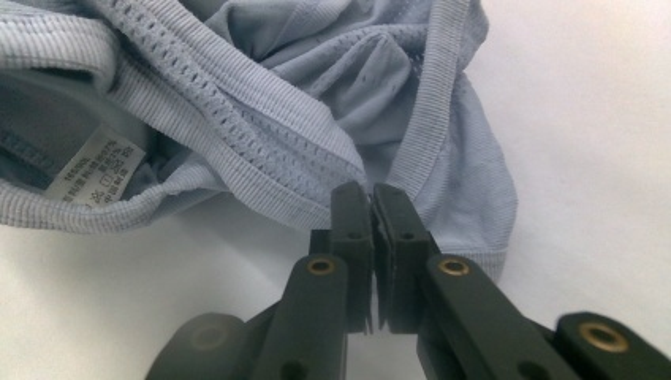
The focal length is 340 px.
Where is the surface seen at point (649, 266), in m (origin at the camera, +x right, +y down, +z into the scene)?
(0.119, 0.029, 0.129)

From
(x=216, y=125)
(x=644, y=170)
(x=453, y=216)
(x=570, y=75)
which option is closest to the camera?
(x=216, y=125)

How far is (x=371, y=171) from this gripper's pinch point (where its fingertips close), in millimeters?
33

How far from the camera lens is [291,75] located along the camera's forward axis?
150 millimetres

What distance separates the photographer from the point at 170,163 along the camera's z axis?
13.4 cm

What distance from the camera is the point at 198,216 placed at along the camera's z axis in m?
0.148

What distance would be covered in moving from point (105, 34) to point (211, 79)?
0.029 m

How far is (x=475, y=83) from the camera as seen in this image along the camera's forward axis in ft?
0.579

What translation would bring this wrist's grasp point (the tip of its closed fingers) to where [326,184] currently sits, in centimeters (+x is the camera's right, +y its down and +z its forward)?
(-1.2, -1.0, 0.3)

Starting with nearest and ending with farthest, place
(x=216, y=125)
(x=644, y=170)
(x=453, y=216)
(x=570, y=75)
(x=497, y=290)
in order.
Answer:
(x=497, y=290), (x=216, y=125), (x=453, y=216), (x=644, y=170), (x=570, y=75)

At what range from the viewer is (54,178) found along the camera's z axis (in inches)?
4.29

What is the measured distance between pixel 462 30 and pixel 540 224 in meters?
0.082

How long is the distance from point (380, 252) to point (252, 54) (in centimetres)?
12.1

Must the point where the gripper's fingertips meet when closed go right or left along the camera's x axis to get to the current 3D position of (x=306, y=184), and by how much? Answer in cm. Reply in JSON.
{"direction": "left", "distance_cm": 1.8}

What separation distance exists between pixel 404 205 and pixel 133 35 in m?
0.086

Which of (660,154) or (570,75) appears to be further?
(570,75)

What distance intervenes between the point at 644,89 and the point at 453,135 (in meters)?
0.121

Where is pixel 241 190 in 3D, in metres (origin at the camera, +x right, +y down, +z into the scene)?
(-0.029, 0.000, 0.107)

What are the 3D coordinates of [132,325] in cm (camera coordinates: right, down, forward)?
(-7.6, 5.0, 12.8)

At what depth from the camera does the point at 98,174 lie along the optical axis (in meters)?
0.110

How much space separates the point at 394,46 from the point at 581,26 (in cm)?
13.7

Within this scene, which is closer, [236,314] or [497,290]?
[497,290]

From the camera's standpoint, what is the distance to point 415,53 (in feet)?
0.457

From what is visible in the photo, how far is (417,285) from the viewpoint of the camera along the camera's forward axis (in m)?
0.076

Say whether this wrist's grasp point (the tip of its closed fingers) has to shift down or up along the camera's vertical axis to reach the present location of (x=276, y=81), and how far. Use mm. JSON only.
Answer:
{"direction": "up", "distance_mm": 43}

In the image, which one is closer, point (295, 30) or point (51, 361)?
point (51, 361)

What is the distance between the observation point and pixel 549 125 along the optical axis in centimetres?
16.2
